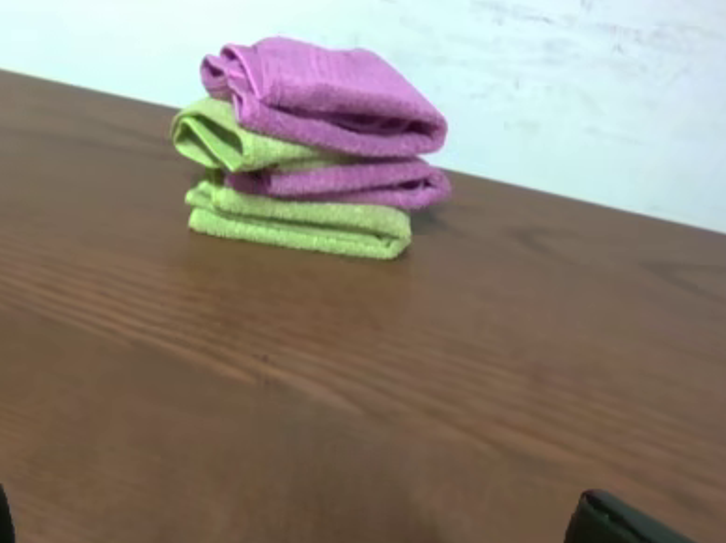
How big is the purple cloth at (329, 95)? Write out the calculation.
Physical span ~ 17.4 cm
Edge pixels: (202, 72), (443, 117)
Span in pixels = sqrt((443 - 202)**2 + (117 - 72)**2) = 245 px
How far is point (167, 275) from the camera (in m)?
0.407
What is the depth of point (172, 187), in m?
0.506
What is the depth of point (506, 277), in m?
0.451
